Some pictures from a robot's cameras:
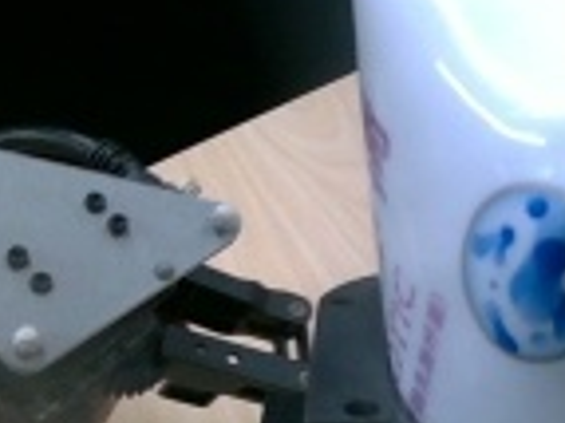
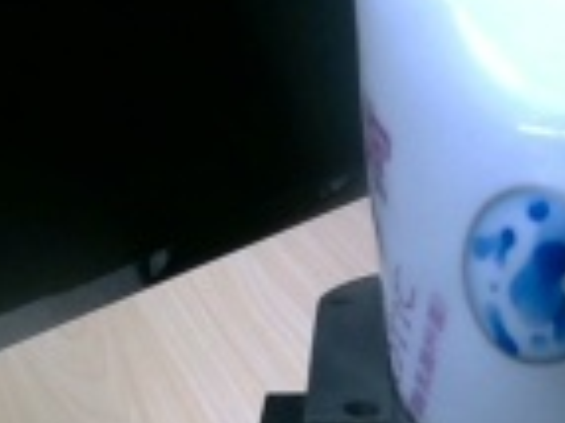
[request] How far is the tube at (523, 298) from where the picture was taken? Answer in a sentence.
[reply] The distance between the lens and the tube at (523, 298) is 6.0 centimetres.
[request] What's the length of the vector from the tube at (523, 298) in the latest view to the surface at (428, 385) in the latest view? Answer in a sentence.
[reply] The tube at (523, 298) in the latest view and the surface at (428, 385) in the latest view sit about 1.6 centimetres from each other.
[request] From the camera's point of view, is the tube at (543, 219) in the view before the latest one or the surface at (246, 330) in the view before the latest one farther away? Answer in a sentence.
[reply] Of the two, the surface at (246, 330) in the view before the latest one and the tube at (543, 219) in the view before the latest one, the farther is the surface at (246, 330) in the view before the latest one.
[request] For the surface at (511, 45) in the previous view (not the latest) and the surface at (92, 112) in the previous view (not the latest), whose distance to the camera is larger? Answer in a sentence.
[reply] Ranking the surface at (511, 45) in the previous view (not the latest) and the surface at (92, 112) in the previous view (not the latest) by depth, the farther comes out as the surface at (92, 112) in the previous view (not the latest).
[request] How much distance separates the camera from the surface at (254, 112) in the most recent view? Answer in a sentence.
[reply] The z-distance from the camera to the surface at (254, 112) in the most recent view is 83.4 centimetres.
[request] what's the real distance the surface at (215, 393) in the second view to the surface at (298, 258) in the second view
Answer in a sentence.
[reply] The estimated distance from the surface at (298, 258) in the second view to the surface at (215, 393) in the second view is 13.3 centimetres.
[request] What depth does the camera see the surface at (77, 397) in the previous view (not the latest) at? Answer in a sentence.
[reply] Relative to the camera, the surface at (77, 397) in the previous view (not the latest) sits at a depth of 22.9 centimetres.
